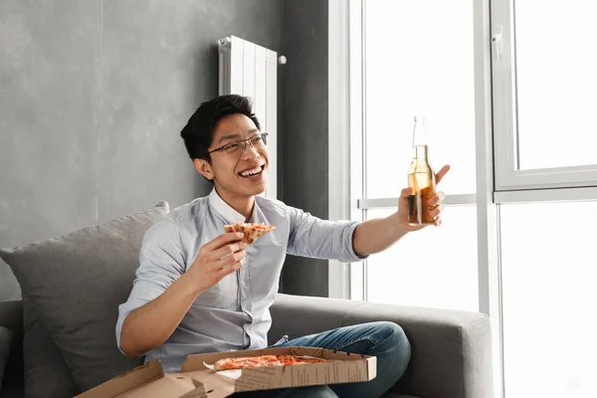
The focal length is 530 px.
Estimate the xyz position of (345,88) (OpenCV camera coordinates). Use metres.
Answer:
(0.26, -0.60, 2.90)

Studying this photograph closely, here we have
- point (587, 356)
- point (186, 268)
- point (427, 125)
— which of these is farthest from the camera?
point (427, 125)

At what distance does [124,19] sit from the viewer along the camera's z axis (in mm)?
2240

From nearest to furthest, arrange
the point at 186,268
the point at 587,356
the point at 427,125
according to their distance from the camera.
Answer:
the point at 186,268, the point at 587,356, the point at 427,125

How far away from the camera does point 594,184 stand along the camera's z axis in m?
1.99

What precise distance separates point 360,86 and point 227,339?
184 cm

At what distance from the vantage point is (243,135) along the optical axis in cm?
163

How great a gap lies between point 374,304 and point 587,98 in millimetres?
1178

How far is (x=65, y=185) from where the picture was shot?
79.0 inches

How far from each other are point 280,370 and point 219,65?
1825mm

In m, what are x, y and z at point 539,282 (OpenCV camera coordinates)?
(1.00, 0.34, 2.21)

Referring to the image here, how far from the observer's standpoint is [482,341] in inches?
61.1

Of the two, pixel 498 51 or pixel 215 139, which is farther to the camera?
pixel 498 51

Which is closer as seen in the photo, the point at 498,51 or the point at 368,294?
the point at 498,51

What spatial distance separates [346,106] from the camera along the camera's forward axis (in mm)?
2893

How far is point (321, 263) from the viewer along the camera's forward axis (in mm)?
2773

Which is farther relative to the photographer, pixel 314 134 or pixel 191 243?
pixel 314 134

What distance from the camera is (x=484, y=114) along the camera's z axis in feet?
7.46

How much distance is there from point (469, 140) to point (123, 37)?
61.8 inches

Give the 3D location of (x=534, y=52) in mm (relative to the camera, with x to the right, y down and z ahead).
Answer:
(983, -610, 2225)

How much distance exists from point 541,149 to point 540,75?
31 centimetres

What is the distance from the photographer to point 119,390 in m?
1.11

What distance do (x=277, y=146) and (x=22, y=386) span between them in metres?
1.74
